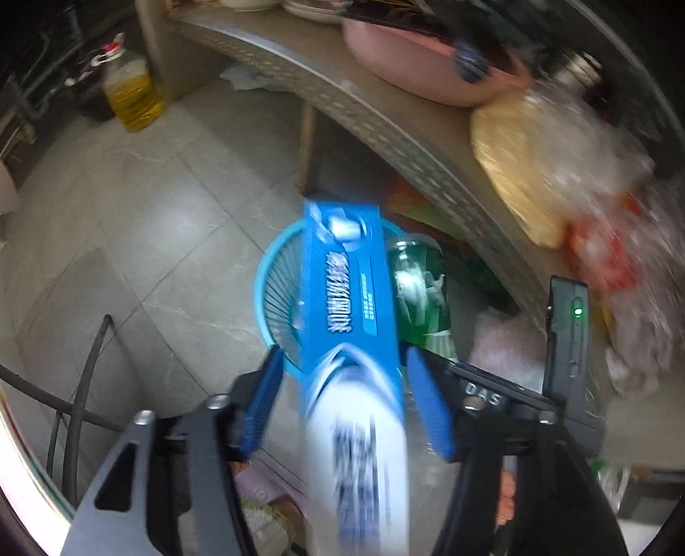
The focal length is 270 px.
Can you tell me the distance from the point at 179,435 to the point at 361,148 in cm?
71.7

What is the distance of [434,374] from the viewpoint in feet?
0.316

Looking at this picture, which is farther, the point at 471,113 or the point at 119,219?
the point at 119,219

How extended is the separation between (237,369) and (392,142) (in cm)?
47.8

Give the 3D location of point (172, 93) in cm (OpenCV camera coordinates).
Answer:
(-55.2, -61.0, 57.2)

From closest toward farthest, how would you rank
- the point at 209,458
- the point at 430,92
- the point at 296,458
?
1. the point at 209,458
2. the point at 430,92
3. the point at 296,458

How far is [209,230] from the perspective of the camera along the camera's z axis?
538mm

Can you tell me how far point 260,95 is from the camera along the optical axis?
66.0 centimetres

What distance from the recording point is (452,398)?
0.260 feet

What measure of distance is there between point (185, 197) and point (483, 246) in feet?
2.064

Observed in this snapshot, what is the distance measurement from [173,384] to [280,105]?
31.05 inches

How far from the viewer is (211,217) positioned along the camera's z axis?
21.46 inches

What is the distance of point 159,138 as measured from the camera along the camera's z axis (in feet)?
1.874

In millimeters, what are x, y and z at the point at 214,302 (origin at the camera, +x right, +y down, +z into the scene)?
(-265, 49, 504)

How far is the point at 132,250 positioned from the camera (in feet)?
1.608

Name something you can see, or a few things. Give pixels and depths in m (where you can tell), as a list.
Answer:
- tiled floor (127,213): 0.506 m
- blue trash basket (274,299): 0.356 m
- pink basin (429,71): 0.203 m
- low perforated metal shelf (385,127): 0.250 m
- yellow oil jug (131,93)
- bottle (418,291)

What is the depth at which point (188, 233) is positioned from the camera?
527 mm

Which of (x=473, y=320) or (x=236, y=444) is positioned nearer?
(x=236, y=444)
